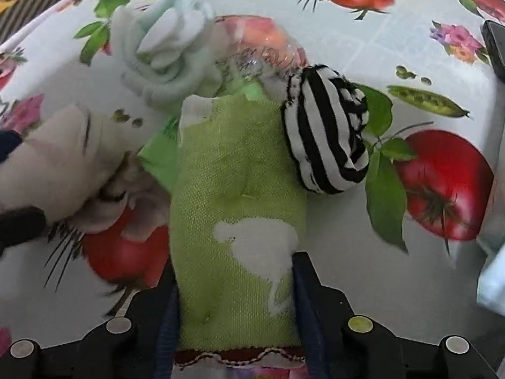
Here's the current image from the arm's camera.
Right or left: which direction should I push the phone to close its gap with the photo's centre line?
left
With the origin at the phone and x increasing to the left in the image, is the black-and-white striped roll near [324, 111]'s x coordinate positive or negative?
positive
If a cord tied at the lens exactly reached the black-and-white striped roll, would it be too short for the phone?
yes
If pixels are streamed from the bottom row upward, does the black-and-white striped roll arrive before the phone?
yes
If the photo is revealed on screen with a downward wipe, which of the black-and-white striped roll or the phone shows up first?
the phone
